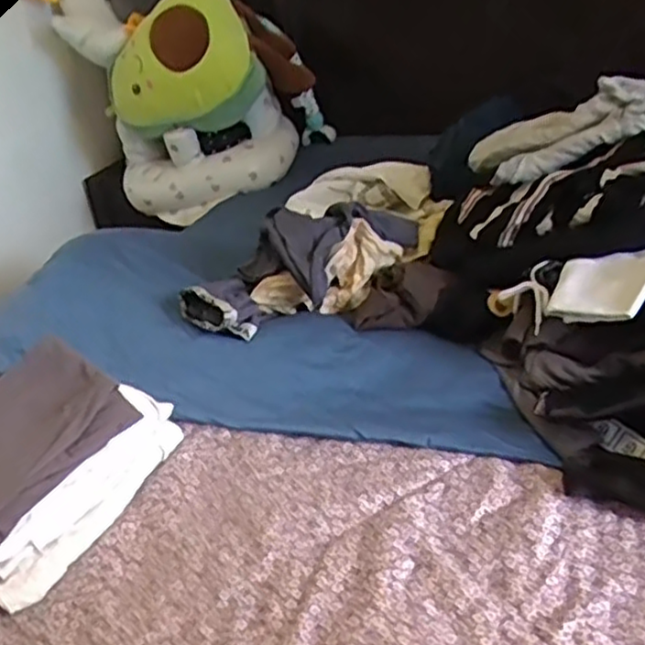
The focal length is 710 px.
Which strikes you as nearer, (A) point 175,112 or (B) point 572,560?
(B) point 572,560

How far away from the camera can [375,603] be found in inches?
25.87

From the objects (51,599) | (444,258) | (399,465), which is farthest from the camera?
(444,258)

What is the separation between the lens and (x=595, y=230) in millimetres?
897

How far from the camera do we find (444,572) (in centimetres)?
68.6

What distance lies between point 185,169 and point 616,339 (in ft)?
3.719

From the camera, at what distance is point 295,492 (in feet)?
2.618

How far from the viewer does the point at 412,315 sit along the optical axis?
3.290ft

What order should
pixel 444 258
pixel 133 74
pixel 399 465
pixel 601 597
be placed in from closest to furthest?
1. pixel 601 597
2. pixel 399 465
3. pixel 444 258
4. pixel 133 74

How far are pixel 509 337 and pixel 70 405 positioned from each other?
0.540 meters

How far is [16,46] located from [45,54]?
0.261 feet

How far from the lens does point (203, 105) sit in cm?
160.1

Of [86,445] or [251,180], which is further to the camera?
[251,180]

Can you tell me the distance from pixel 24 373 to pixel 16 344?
29.3 cm

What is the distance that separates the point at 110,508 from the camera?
783mm

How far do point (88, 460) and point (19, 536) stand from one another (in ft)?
0.322

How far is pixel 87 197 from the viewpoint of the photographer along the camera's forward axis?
191.9cm

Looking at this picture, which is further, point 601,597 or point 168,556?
point 168,556

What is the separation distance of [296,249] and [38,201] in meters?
1.038

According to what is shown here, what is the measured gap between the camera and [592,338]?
849mm

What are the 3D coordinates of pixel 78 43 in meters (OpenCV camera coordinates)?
(-0.572, -0.654, 1.680)

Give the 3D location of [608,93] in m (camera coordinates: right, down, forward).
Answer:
(0.388, -0.310, 0.961)

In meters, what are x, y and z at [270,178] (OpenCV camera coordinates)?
(-0.123, -0.343, 1.693)
